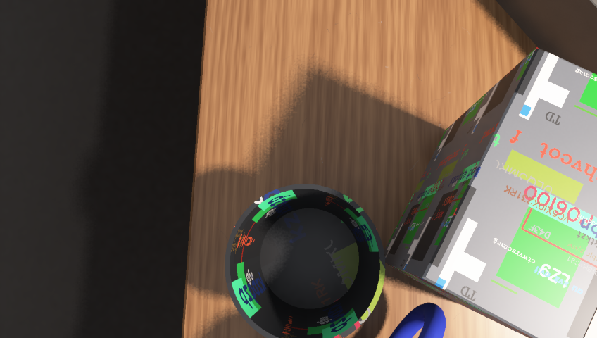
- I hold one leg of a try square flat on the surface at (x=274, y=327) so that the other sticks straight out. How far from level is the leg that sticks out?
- roughly 4°
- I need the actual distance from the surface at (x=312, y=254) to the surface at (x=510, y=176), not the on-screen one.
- roughly 15 cm
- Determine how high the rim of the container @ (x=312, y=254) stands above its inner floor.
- roughly 7 cm
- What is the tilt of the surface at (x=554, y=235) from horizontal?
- roughly 0°
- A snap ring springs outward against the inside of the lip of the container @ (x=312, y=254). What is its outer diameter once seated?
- roughly 7 cm
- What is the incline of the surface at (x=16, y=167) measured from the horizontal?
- roughly 90°
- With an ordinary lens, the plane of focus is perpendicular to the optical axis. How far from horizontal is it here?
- roughly 9°
